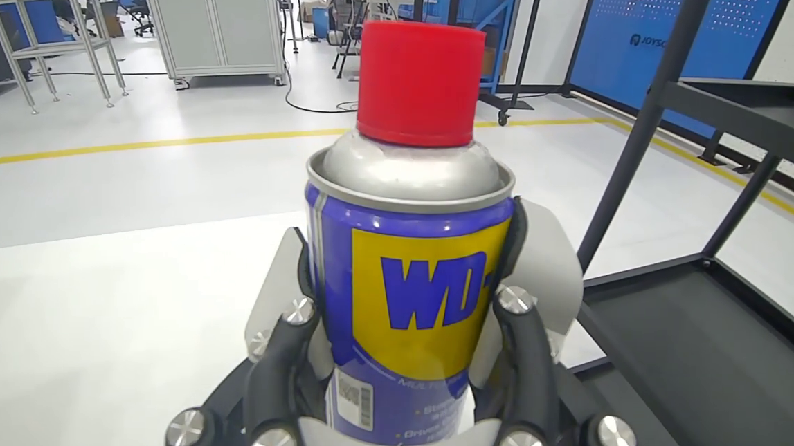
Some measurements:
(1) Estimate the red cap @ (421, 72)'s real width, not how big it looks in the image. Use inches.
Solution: 1.2 in.
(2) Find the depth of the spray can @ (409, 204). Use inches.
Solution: 3.0 in.
